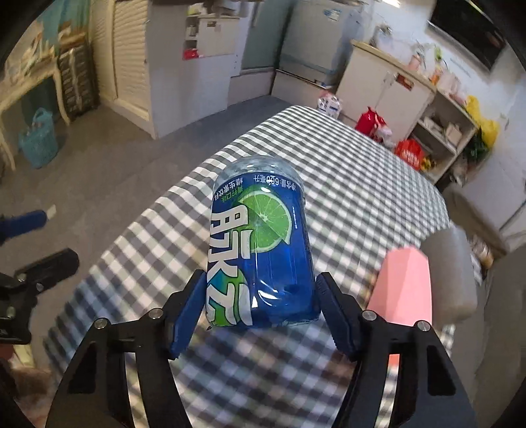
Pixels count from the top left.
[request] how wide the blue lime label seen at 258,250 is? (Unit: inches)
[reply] 2.2 in
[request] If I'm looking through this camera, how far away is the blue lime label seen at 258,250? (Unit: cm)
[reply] 10.1 cm
